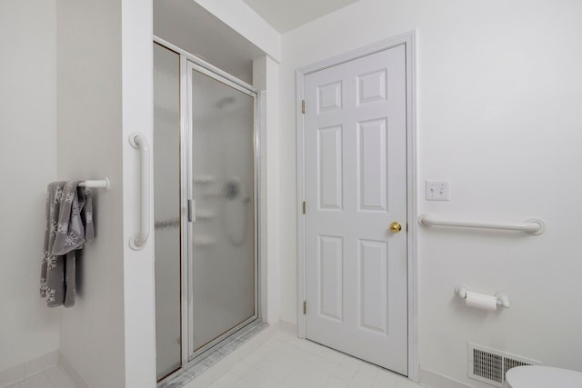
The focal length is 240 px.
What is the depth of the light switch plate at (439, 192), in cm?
130.3
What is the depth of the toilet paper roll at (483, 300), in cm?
114.2
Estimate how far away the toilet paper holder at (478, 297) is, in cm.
115.0
